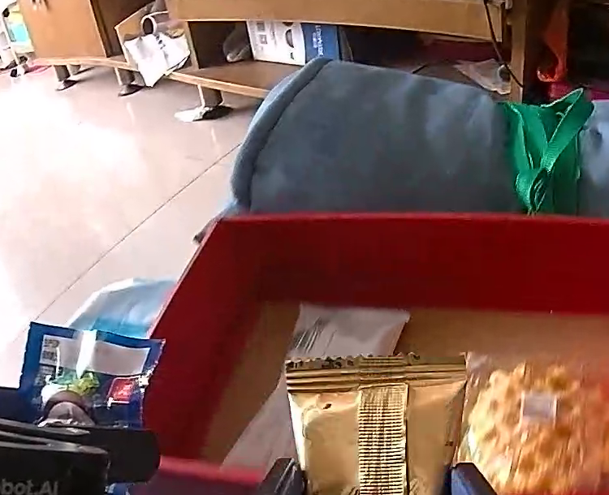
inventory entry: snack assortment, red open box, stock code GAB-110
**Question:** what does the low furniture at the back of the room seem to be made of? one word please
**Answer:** wood

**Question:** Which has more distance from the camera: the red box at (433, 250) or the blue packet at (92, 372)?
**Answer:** The red box is the farther one.

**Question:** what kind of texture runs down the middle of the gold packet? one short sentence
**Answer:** it has a strip of fine ridges running down the middle.

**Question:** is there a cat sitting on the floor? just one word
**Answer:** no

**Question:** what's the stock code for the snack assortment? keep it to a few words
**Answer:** it's GAB-110

